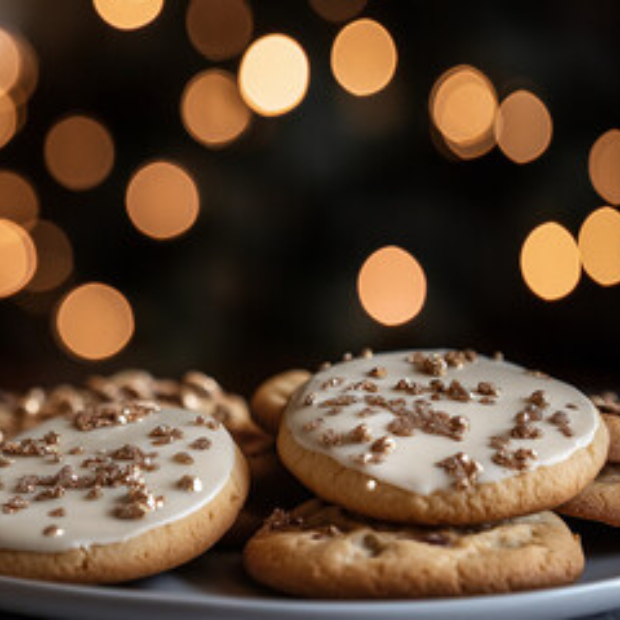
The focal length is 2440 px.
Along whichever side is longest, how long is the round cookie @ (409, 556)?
8.0 cm

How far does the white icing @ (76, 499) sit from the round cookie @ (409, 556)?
8.2 cm

